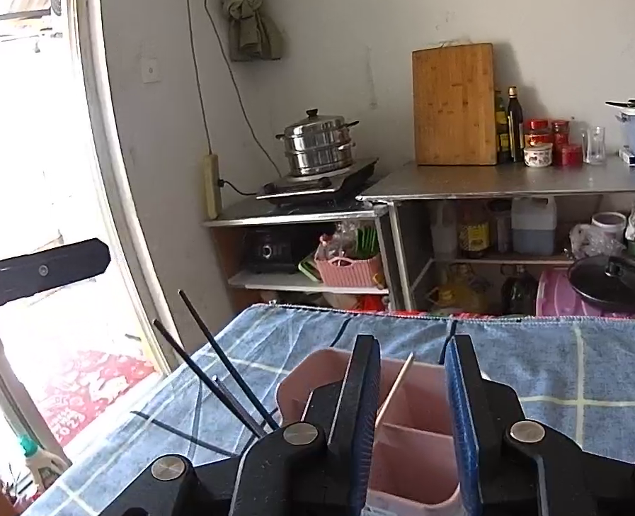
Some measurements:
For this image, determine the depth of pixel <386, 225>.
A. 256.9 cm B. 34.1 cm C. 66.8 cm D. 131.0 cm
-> D
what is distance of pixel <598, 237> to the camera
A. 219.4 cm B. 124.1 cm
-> B
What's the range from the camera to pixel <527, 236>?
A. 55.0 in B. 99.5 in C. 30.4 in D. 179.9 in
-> A
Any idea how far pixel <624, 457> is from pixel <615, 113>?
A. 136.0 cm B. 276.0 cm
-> A
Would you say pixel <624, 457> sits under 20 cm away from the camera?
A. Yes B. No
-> B
